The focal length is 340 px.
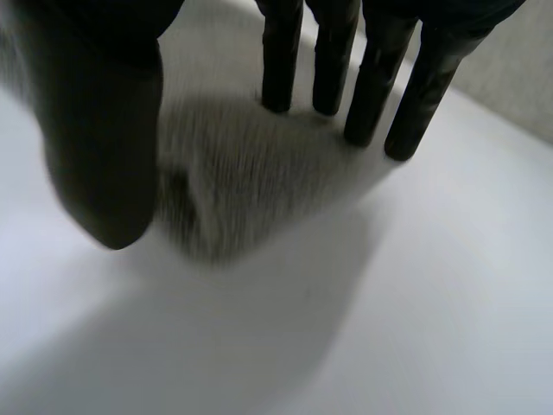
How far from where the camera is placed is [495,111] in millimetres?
543

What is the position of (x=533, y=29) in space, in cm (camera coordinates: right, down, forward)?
(37.1, -24.9, 48.1)

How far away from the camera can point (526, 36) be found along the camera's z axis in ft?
1.60

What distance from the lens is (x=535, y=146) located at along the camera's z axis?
500 millimetres

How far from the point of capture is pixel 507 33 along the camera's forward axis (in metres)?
0.50

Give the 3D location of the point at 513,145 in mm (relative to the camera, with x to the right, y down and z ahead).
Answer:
(336, -83, 472)

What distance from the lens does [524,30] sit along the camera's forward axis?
486mm

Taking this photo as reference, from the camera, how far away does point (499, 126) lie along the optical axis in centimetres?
50.5

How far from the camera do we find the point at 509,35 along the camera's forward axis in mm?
497

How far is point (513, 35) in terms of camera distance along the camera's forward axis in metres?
0.49

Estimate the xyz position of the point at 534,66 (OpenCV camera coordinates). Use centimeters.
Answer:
(38.4, -20.4, 49.6)

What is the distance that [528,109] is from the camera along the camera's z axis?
520mm
